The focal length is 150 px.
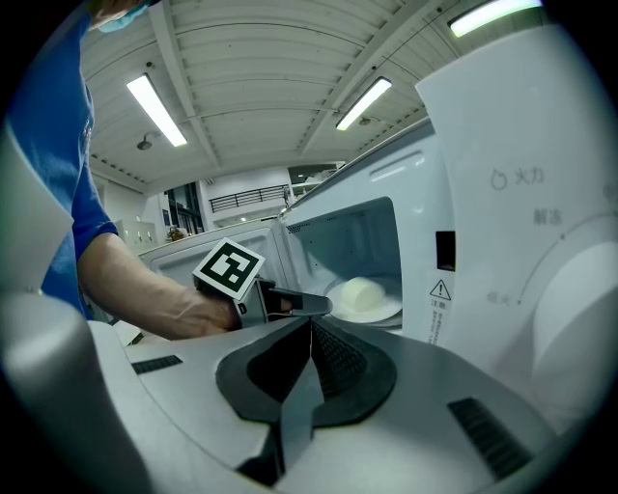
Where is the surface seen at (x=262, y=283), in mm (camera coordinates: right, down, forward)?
(-57, 46, 167)

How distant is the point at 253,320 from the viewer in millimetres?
144

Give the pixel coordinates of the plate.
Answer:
(375,311)

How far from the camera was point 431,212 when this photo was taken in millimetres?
61

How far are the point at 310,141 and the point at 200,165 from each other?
8.017ft

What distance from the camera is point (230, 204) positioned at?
4088 millimetres

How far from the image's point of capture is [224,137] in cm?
201.8

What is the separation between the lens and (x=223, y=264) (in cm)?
15.6

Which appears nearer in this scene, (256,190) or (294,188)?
(294,188)

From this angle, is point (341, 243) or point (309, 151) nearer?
point (341, 243)

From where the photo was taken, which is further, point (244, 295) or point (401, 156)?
point (244, 295)

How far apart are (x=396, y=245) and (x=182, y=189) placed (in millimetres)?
6301

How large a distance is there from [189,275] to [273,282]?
23.8 centimetres

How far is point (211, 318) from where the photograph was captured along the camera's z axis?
0.13 meters

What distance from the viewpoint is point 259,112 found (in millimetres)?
1718

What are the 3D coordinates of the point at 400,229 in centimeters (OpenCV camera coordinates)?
(5.6, -1.0, 8.2)

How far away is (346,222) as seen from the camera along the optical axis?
423 millimetres

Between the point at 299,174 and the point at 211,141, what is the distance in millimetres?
2354
